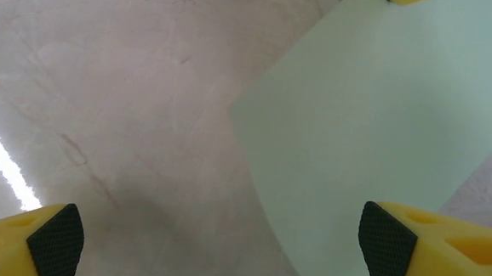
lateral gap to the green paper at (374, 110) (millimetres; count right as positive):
+62
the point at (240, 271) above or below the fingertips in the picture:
below
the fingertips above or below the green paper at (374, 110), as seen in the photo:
below
